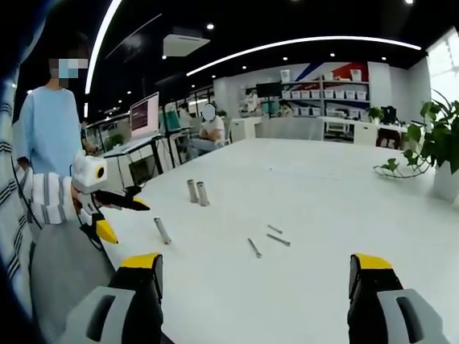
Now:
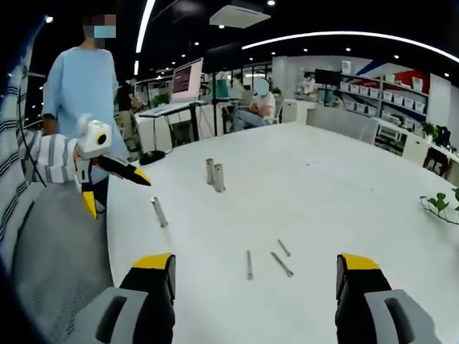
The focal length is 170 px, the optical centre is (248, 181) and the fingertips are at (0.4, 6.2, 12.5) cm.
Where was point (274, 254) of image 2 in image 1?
[269, 235]
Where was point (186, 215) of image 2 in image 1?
[185, 229]
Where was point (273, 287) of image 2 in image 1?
[279, 257]
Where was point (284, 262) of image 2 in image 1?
[280, 237]
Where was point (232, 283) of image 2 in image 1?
[242, 265]
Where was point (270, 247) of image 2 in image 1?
[265, 231]
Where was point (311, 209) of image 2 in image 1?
[285, 199]
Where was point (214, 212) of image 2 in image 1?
[208, 221]
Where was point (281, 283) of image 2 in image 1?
[284, 255]
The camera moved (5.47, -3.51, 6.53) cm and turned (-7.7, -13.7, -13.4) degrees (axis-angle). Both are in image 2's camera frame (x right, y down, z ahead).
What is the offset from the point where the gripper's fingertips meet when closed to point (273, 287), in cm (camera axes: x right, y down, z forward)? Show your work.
Same point in image 1: (279, 257)
Lens distortion: too large to triangulate
Depth ≈ 19.7 cm
Right of the camera ≈ 3.4 cm
Down from the camera ≈ 14.4 cm
Offset = (right, down, depth) - fingertips = (3.4, 14.4, 19.7) - (0.4, 6.2, 12.5) = (3.0, 8.2, 7.2) cm
Between the fingers? no
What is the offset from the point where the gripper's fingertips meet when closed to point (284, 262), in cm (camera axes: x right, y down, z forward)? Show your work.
Same point in image 1: (280, 237)
Lens distortion: too large to triangulate
Depth ≈ 23.3 cm
Right of the camera ≈ 5.5 cm
Down from the camera ≈ 12.3 cm
Offset = (right, down, depth) - fingertips = (5.5, 12.3, 23.3) - (0.4, 6.2, 12.5) = (5.1, 6.1, 10.8) cm
Between the fingers? no
